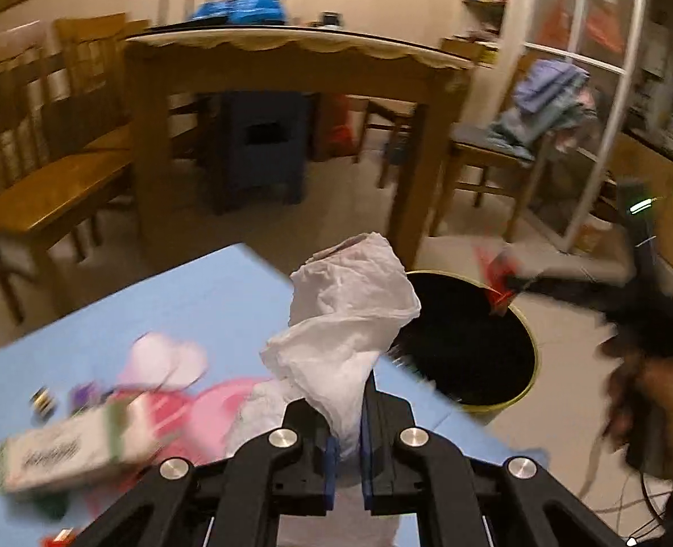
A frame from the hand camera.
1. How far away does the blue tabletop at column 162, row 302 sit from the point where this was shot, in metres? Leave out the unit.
0.35
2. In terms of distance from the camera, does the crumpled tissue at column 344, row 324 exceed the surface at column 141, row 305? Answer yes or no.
No.
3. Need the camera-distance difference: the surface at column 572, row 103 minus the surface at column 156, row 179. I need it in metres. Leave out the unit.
0.31
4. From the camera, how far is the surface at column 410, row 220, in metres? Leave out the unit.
1.00
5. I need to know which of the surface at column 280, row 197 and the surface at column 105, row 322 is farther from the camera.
surface at column 280, row 197
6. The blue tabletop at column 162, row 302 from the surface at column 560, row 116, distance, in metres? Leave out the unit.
1.51
